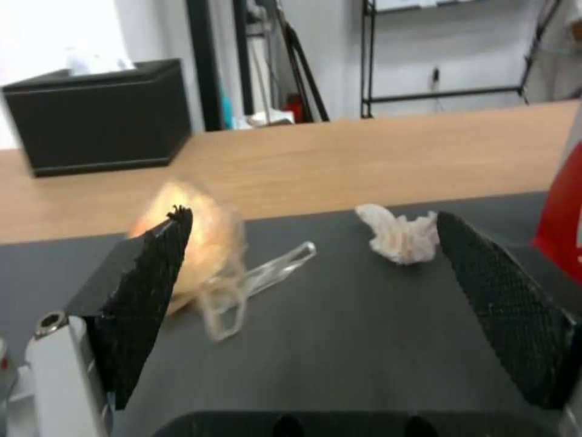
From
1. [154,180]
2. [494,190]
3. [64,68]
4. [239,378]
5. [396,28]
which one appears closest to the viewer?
[239,378]

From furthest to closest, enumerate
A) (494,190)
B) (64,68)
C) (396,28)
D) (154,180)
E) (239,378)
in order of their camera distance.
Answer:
(396,28) > (64,68) > (154,180) > (494,190) > (239,378)

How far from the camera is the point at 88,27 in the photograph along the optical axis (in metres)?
0.466

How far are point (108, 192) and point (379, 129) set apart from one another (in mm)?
391

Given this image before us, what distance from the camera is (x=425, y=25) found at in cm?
240.5

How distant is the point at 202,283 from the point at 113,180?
10.62 inches

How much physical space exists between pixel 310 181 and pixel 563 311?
0.286 meters

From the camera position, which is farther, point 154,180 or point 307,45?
point 307,45

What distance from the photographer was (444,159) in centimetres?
37.0

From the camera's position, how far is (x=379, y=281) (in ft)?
0.712

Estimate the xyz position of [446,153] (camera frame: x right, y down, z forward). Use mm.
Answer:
(202, -61, 386)

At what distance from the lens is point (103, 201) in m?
0.347

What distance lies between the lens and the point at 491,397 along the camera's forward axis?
0.150 m

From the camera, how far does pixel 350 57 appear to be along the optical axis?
98.35 inches

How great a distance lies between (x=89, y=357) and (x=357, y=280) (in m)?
0.180

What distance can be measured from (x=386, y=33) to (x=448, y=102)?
0.743 meters

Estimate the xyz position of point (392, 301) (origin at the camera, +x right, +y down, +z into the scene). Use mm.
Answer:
(68, 44, 202)

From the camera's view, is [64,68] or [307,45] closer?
[64,68]

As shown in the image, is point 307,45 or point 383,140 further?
point 307,45

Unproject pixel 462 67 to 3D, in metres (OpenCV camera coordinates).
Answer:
(1.459, -0.957, 2.528)

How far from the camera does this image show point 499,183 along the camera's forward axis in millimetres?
316

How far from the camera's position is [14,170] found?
1.455 ft

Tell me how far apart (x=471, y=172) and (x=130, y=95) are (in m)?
0.425
